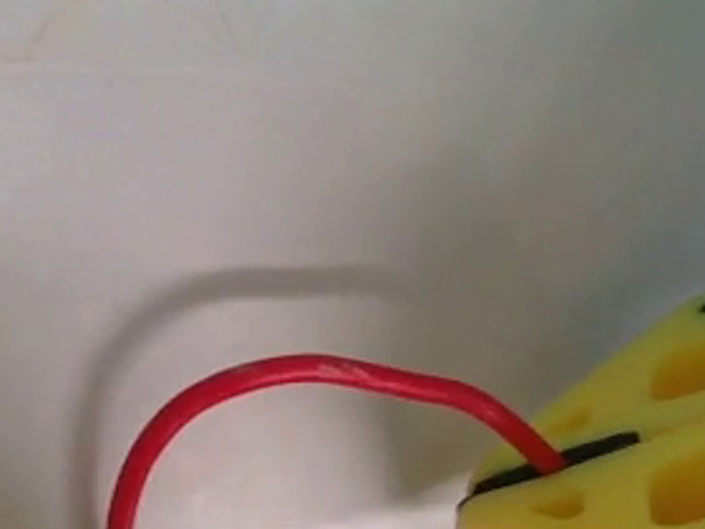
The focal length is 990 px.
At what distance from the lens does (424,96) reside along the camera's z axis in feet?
0.42

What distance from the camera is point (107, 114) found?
101mm

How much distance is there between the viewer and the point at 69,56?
0.323ft

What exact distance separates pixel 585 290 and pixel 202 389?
0.07 m

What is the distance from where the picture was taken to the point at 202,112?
0.11 metres

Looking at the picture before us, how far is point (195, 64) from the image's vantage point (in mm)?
108

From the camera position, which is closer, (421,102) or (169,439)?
(169,439)

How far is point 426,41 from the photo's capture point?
12.9cm

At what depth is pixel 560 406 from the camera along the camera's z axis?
4.78 inches

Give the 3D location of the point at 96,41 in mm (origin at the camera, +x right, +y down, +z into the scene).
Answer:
(-26, -23, 101)

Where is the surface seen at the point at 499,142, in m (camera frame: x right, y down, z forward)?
(0.019, -0.016, 0.138)

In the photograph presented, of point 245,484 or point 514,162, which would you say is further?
point 514,162

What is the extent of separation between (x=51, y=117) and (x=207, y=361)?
0.03 meters

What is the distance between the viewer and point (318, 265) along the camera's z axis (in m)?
0.12

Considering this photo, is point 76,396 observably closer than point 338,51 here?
Yes

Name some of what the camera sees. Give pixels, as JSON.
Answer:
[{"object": "red cable", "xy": [270, 376]}]

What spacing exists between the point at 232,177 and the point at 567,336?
0.197ft
